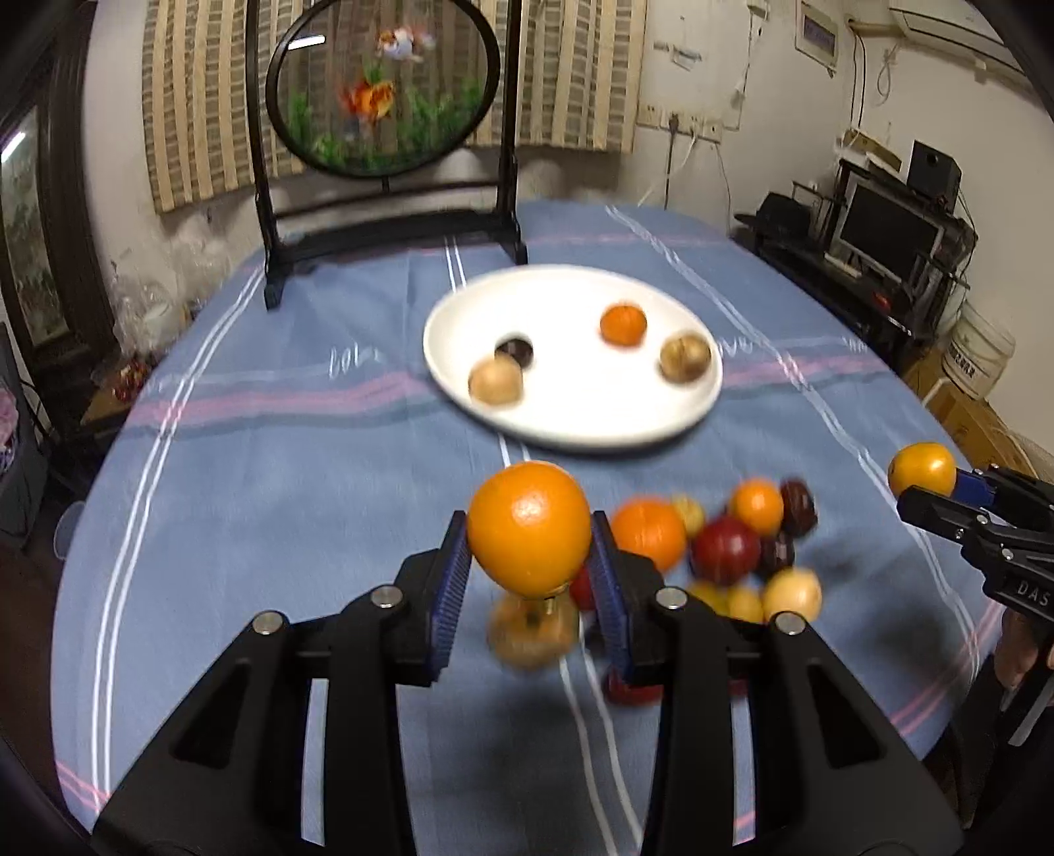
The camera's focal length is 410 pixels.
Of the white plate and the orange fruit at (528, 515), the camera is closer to the orange fruit.
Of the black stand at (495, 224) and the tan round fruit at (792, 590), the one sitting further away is the black stand.
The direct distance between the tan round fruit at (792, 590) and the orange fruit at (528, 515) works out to 7 inches.
